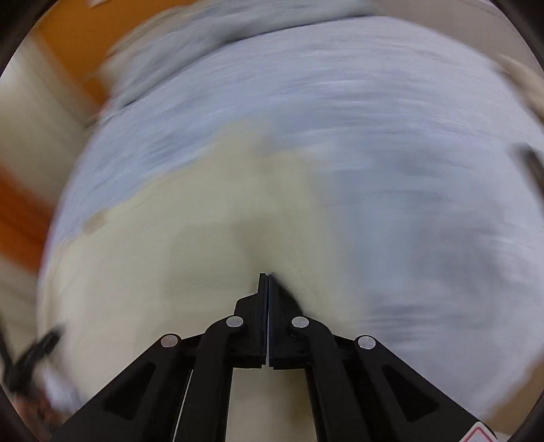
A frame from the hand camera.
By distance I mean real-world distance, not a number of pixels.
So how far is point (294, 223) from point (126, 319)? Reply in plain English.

The estimated distance from point (126, 319) to point (294, 223) is 19.4cm.

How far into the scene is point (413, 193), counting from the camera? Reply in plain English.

By my estimate, point (413, 193) is 14.2cm from the camera.

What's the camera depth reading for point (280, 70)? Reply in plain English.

Point (280, 70) sits 31.5cm from the camera.

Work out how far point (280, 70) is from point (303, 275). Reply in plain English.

Measured in 3D, the distance from point (280, 70) to point (303, 275) is 37.3cm.

